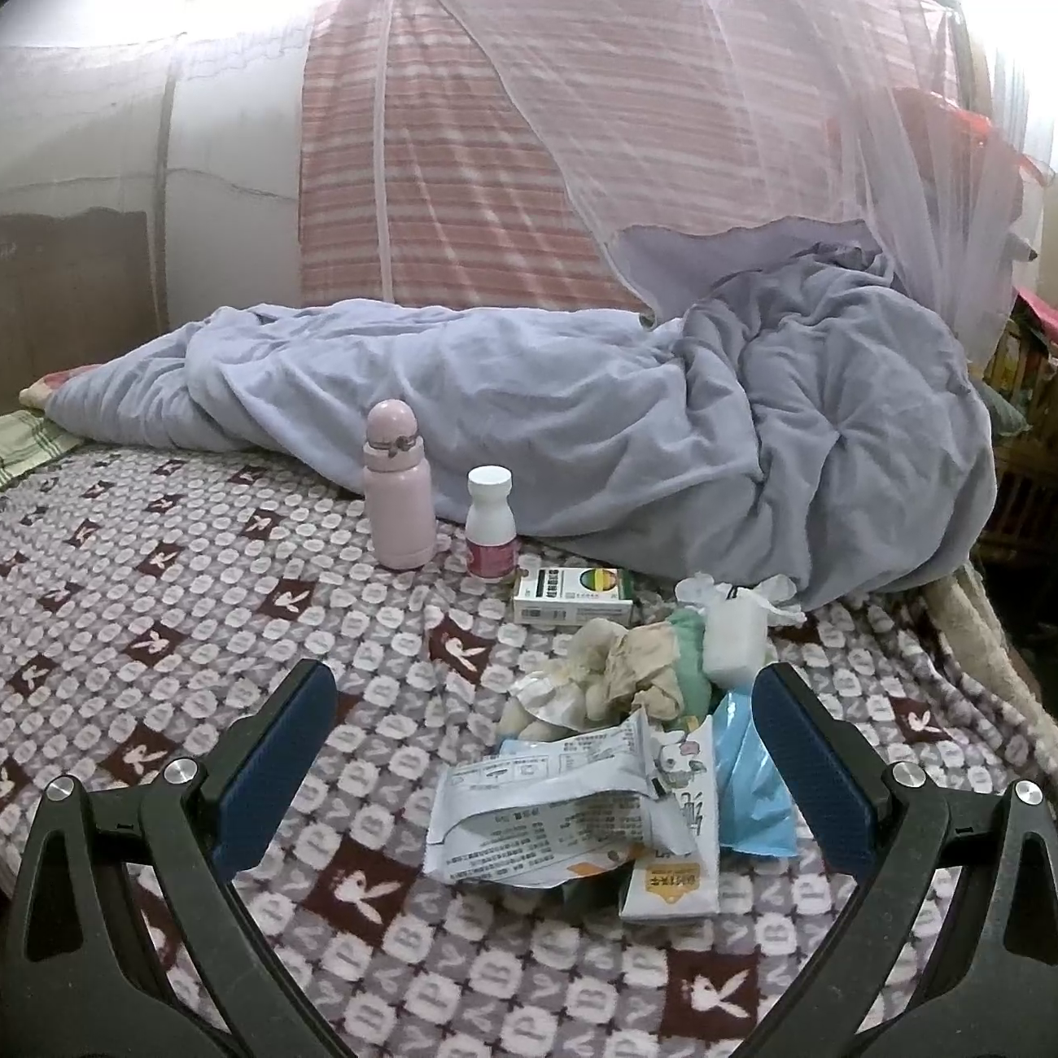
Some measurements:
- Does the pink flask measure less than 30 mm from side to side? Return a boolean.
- False
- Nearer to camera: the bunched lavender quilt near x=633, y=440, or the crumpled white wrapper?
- The crumpled white wrapper sits closer.
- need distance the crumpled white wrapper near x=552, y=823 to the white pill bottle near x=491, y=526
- Estimated: 291 mm.
